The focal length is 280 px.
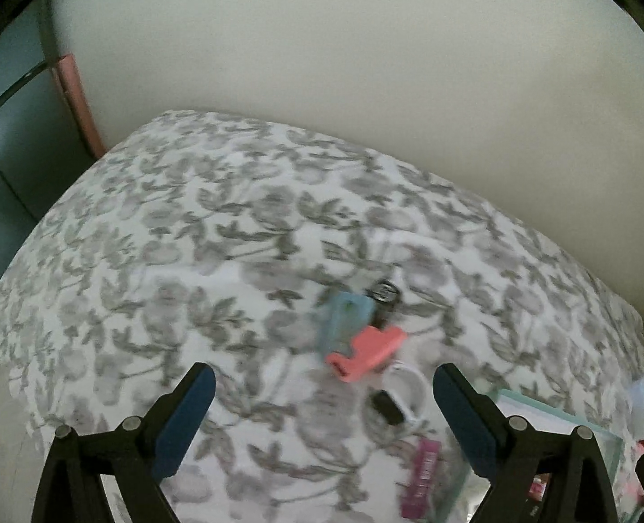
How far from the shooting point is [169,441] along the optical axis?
6.2cm

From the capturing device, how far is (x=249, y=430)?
0.682ft

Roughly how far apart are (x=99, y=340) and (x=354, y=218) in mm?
359

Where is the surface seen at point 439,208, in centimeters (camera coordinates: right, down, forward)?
(16.9, -7.9, 36.7)

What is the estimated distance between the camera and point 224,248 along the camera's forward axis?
1.050 feet

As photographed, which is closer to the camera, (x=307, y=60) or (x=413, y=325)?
(x=413, y=325)

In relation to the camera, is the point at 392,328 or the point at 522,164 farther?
the point at 522,164

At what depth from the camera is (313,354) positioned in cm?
25.1

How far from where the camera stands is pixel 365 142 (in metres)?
0.466

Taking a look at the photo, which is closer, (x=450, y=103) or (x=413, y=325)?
(x=413, y=325)

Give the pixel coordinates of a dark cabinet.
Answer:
(6,160)

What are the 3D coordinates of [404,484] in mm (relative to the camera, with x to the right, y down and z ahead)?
(76, 198, 179)

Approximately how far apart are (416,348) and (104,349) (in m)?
0.354

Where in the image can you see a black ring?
(384,294)

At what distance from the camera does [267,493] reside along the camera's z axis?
0.570ft

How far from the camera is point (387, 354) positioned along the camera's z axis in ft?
0.746

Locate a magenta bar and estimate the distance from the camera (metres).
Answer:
(421,480), 0.173 metres

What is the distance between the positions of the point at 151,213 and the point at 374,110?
0.395m

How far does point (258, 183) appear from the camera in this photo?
1.271 feet

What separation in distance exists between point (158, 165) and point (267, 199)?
0.256 m
